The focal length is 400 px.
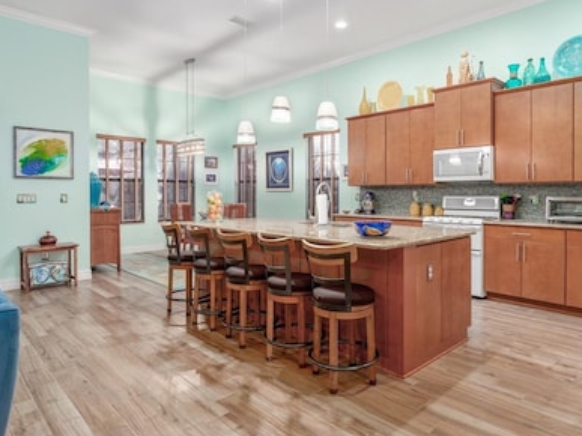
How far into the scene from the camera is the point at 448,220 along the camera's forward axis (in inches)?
187

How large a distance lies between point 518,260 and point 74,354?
169 inches

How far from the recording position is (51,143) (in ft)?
19.0

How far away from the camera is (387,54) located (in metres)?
5.97

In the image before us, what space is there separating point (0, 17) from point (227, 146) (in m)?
4.58

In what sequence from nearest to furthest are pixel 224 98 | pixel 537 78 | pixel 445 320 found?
pixel 445 320, pixel 537 78, pixel 224 98

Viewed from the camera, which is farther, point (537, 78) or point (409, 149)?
point (409, 149)

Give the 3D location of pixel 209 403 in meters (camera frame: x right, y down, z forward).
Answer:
(-0.47, 1.11, 2.43)

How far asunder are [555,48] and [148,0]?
4772mm

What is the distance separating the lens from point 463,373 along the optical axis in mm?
2627

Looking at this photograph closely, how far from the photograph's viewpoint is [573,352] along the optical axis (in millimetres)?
2870

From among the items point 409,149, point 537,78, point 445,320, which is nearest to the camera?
point 445,320

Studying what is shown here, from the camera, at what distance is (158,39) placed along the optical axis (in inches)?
243

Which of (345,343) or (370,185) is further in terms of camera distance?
(370,185)

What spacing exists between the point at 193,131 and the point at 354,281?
7.03 meters

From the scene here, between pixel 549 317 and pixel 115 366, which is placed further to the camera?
pixel 549 317

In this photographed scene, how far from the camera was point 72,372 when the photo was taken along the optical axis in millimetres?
2968

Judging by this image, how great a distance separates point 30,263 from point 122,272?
1270 mm

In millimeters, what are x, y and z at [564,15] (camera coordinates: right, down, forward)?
(3060, -2256, 4117)

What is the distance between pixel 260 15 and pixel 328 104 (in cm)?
223

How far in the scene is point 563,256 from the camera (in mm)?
3734

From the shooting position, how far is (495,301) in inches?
171

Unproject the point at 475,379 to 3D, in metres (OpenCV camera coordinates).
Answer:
(1.25, 1.09, 2.53)
